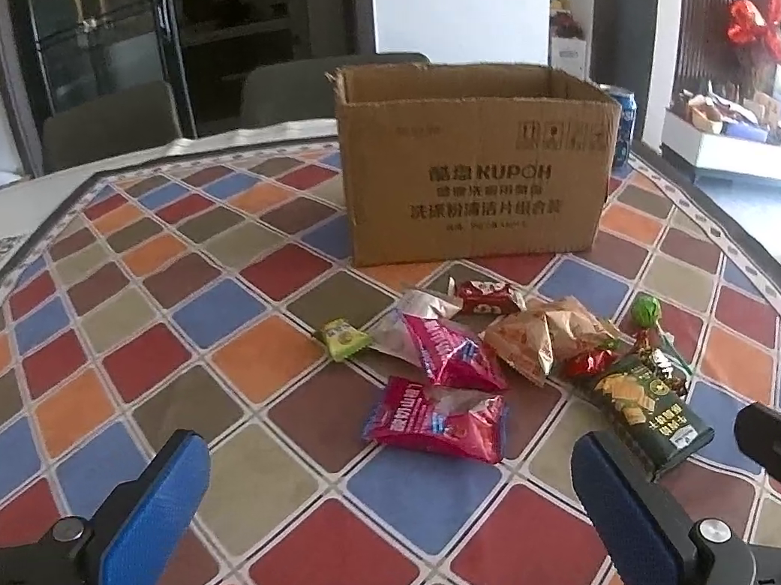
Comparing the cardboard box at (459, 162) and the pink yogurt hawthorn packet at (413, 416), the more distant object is the cardboard box.
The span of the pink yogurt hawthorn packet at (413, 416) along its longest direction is 7.8cm.
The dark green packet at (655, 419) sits 24.0cm from the camera.
